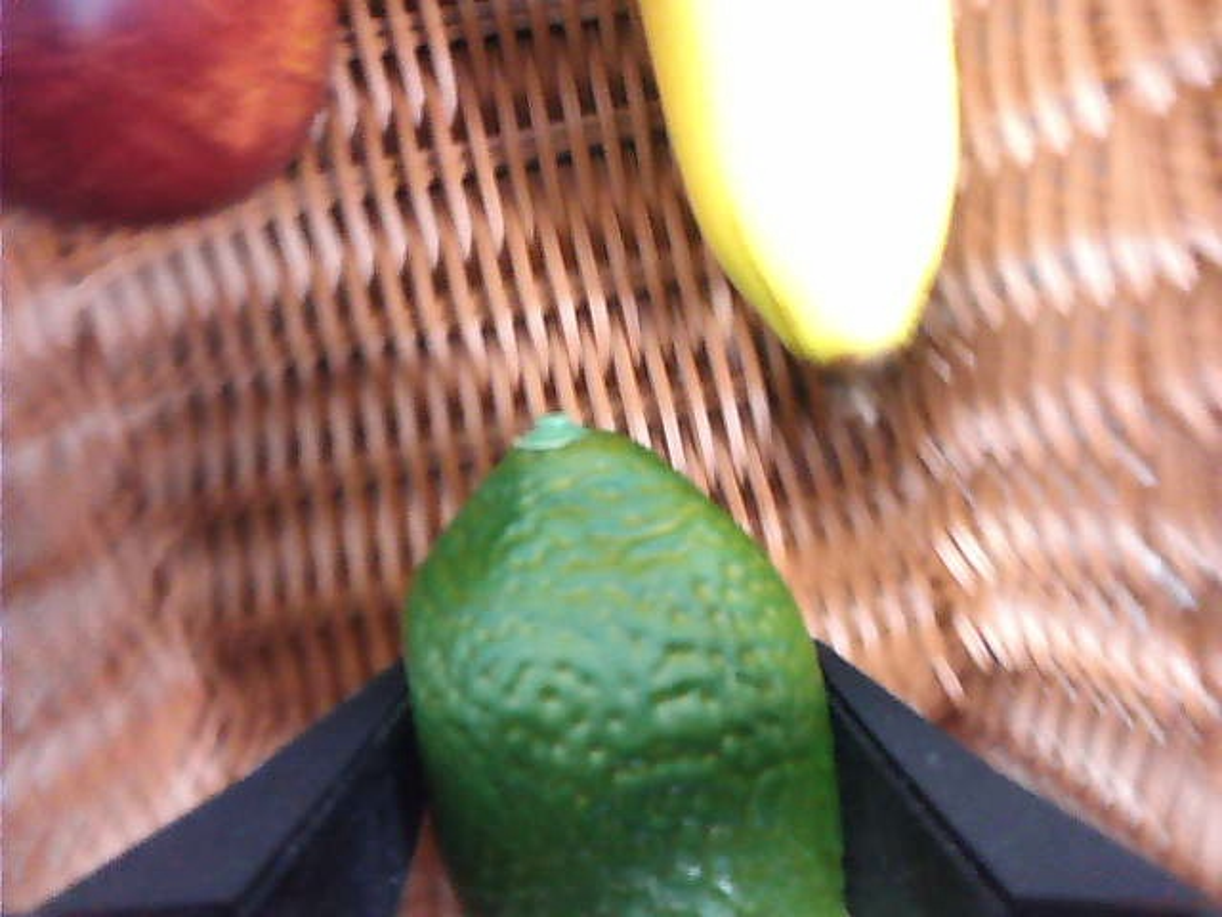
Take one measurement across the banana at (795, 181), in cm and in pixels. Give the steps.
True size ≈ 3.9 cm
Opposite edges: (684, 181), (957, 181)
Apparent size = 957 − 684 = 273 px
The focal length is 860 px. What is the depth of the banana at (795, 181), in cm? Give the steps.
Distance = focal length × true size ÷ apparent size = 860 × 3.9 ÷ 273 = 12.3 cm
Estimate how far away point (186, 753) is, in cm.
15.4
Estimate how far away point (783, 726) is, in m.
0.089
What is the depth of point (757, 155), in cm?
12.0
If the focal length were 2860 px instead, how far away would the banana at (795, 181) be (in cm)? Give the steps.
Distance = focal length × true size ÷ apparent size = 2860 × 3.9 ÷ 273 = 40.9 cm
